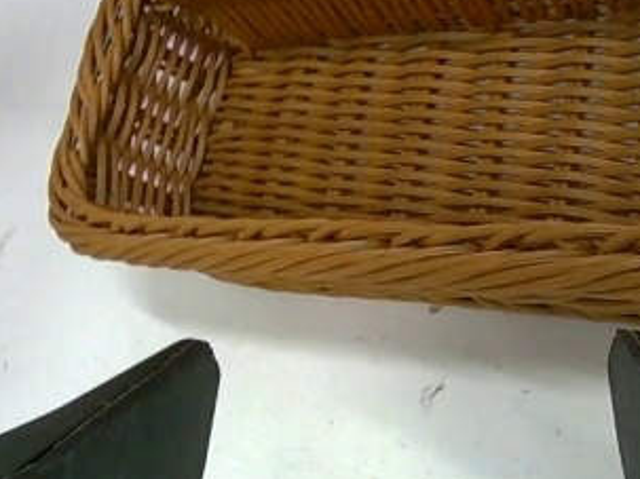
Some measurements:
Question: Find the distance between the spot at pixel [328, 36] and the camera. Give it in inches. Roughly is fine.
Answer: approx. 12 inches

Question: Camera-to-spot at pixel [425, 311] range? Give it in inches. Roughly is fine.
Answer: approx. 10 inches

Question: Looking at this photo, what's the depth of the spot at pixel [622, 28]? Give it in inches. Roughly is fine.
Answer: approx. 10 inches

